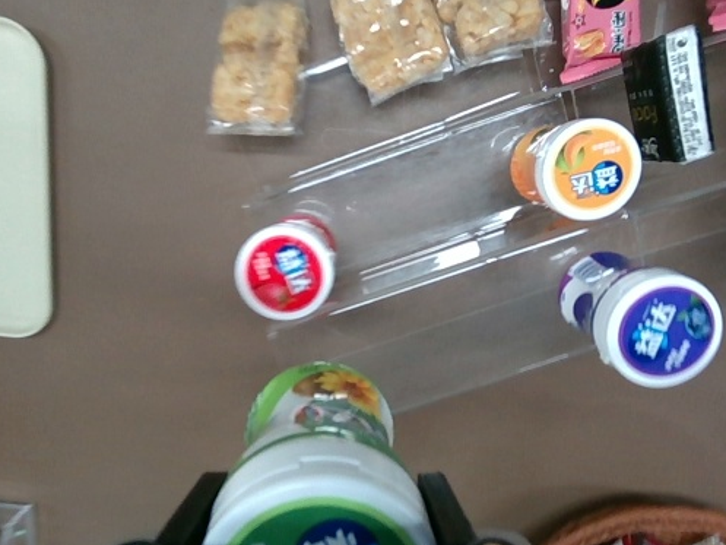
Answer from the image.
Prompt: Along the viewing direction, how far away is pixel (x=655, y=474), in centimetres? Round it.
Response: Approx. 53 cm

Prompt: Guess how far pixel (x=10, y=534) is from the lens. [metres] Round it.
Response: Approx. 0.54 m

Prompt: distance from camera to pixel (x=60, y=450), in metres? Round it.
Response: Approx. 0.53 m

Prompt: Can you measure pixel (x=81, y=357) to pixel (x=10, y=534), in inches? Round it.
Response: Approx. 8 in

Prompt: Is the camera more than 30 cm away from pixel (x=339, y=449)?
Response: No

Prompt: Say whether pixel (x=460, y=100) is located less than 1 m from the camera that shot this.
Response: Yes

